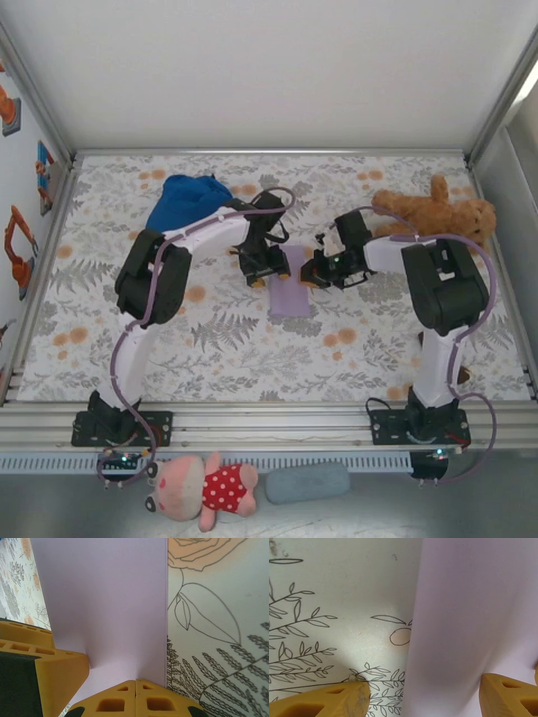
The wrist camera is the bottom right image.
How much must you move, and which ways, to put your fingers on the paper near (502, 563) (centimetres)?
Right by 2.6 centimetres / up by 4.9 centimetres / forward by 0.5 centimetres

